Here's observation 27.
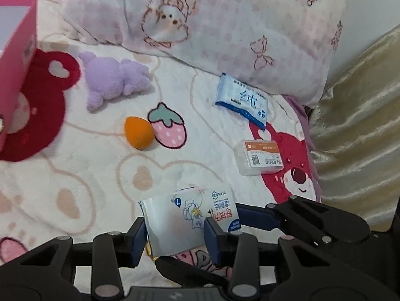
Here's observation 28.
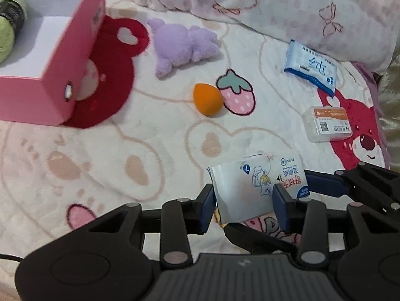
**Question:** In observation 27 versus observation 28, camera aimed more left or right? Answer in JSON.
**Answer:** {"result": "right"}

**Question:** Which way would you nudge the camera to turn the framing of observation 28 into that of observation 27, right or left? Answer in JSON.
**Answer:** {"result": "right"}

